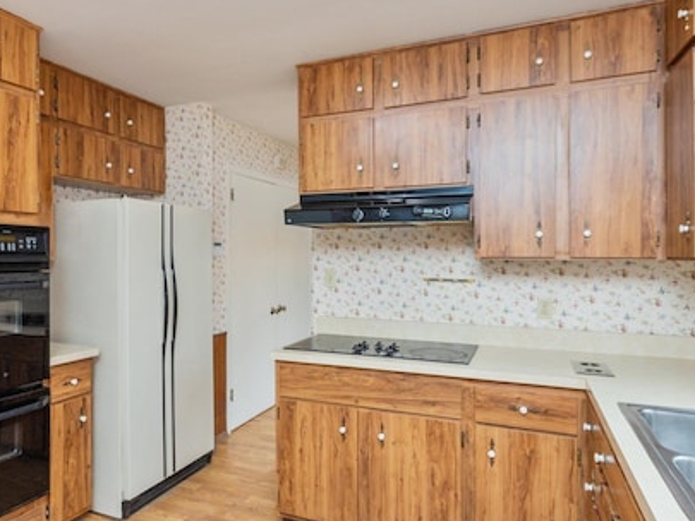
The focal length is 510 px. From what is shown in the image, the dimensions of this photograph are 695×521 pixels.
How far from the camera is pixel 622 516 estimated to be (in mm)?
1407

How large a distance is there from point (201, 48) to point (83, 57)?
2.23 feet

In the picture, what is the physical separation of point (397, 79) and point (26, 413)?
7.89 feet

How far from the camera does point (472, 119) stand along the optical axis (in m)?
2.57

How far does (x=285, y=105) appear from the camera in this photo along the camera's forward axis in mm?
3627

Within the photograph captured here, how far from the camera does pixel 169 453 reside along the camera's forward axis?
9.54ft

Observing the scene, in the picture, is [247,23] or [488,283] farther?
[488,283]

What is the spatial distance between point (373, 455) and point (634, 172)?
1707 mm

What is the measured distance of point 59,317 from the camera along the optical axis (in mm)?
2730

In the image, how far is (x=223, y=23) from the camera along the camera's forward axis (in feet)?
7.71

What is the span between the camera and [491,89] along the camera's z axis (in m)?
2.55

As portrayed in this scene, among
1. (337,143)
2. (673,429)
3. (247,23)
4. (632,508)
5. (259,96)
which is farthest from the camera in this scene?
(259,96)

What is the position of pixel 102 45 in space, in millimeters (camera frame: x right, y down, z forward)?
(-1264, -1103, 2541)

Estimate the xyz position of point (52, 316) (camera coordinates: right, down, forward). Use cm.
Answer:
(-169, 32, 274)

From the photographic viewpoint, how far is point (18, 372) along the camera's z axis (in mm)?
2109

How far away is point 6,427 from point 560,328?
2.66 meters

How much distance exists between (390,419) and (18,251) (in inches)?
72.2

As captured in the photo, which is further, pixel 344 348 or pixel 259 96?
pixel 259 96

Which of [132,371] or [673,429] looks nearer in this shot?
[673,429]

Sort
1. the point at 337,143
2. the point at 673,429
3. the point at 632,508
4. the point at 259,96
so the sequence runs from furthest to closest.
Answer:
the point at 259,96
the point at 337,143
the point at 673,429
the point at 632,508

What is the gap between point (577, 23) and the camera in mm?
2456

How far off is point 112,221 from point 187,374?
1072mm

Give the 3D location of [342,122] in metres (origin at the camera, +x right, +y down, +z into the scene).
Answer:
(-0.04, -0.74, 2.78)
